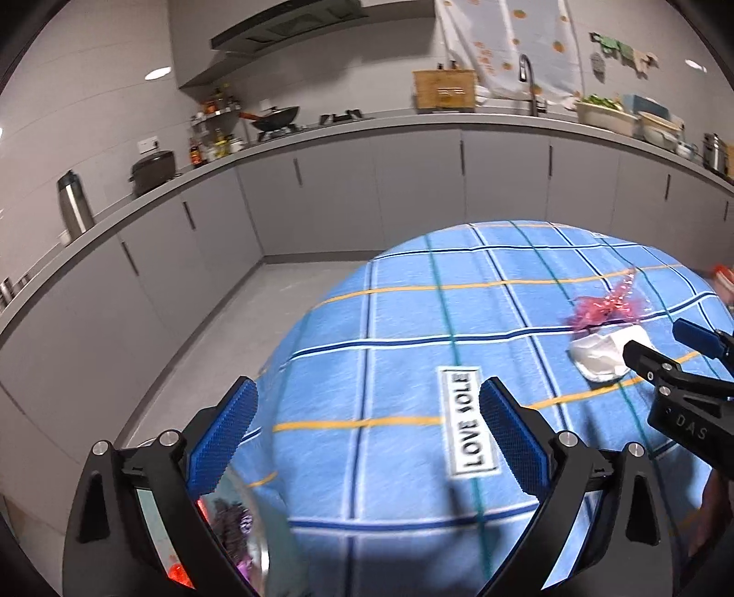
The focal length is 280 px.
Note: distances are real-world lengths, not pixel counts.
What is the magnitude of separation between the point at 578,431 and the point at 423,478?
4.89 inches

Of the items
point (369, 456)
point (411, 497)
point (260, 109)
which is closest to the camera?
point (411, 497)

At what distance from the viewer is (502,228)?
16.25 inches

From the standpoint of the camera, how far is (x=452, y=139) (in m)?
1.074

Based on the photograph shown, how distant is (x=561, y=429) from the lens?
159 millimetres

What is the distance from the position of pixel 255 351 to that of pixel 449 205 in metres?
1.130

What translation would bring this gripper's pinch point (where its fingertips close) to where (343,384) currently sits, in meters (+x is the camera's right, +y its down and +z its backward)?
(-0.020, 0.032, -0.094)

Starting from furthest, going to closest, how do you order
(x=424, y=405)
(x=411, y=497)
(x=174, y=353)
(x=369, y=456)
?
(x=174, y=353)
(x=424, y=405)
(x=369, y=456)
(x=411, y=497)

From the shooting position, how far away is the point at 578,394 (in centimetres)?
17.8

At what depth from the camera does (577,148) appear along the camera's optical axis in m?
0.893

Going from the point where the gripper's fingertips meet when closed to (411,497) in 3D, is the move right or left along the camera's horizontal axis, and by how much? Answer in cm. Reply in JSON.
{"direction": "right", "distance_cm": 2.7}

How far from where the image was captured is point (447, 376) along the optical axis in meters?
0.219

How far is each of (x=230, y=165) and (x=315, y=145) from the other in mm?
539

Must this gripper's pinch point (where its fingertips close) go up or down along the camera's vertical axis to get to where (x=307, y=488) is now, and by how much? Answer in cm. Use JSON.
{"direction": "down", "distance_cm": 8.9}

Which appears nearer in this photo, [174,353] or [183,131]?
[174,353]

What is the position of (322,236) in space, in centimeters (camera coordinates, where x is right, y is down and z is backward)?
(-25.7, -37.4, -158.0)

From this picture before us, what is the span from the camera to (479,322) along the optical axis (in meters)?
0.263

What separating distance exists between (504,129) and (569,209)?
1.691 feet

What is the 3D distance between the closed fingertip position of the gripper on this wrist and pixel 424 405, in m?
0.091

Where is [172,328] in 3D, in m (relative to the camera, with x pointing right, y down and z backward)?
(-0.912, 0.120, -1.093)

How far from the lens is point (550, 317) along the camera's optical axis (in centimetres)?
25.2

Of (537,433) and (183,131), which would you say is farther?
(183,131)

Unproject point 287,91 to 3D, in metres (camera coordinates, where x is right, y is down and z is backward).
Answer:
(-0.561, -1.472, -1.519)

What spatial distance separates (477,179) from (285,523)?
1370mm

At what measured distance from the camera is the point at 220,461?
2.81 inches

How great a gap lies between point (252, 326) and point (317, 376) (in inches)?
47.40
